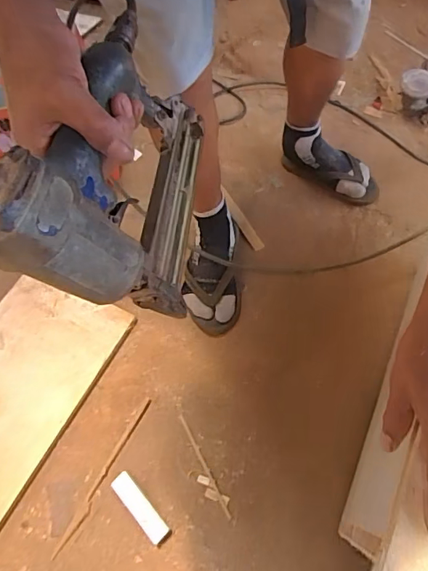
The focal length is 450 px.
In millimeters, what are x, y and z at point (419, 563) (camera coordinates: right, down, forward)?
(148, 192, 335)

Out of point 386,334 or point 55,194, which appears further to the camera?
point 386,334

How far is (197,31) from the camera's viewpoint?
1.630 ft

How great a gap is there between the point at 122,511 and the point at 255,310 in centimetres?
36.9

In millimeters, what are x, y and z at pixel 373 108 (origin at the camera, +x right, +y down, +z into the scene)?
(414, -454, 1060)

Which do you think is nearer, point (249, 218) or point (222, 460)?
point (222, 460)

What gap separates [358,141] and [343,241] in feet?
1.069

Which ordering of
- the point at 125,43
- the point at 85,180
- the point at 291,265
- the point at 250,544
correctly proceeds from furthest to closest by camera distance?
the point at 291,265, the point at 250,544, the point at 125,43, the point at 85,180

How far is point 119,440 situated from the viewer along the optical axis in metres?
0.793

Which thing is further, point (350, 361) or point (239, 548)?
point (350, 361)

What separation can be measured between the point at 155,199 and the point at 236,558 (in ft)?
1.852

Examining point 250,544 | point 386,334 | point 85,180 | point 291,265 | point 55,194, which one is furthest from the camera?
point 291,265

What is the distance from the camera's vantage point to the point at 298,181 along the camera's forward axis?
96.5cm

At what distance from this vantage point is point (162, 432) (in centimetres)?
78.9

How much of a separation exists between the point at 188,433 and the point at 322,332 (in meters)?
0.283

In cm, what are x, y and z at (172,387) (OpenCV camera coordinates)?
(-6.0, 16.4, 81.8)

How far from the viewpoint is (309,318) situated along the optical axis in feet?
2.773

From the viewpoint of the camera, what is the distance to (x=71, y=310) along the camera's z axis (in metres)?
0.889

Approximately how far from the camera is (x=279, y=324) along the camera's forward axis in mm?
849

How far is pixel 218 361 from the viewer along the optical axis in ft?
2.717

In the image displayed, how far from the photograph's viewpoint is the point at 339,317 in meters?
0.833

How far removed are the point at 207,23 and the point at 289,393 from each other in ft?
1.943

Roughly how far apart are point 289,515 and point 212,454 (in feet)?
0.473
